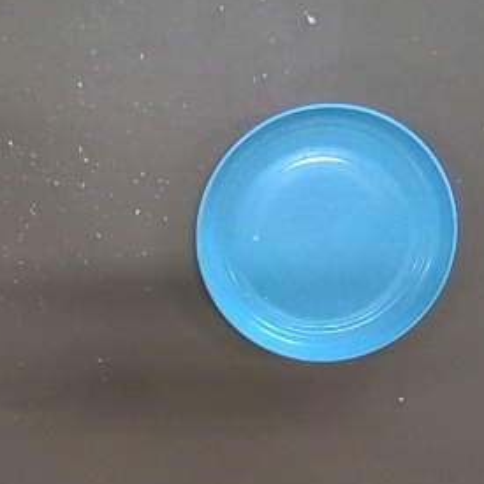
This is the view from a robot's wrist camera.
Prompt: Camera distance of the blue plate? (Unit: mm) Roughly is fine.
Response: It's roughly 534 mm from the lens.

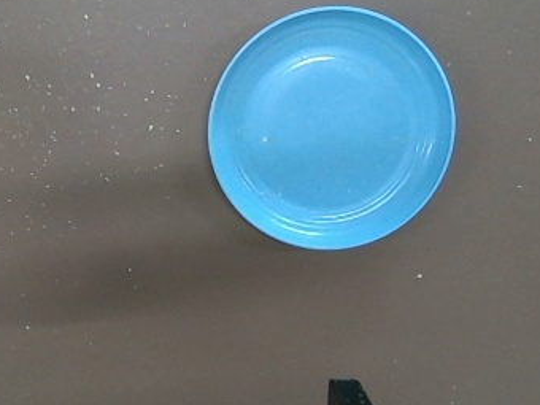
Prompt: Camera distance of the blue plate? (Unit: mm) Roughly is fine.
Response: It's roughly 511 mm from the lens.

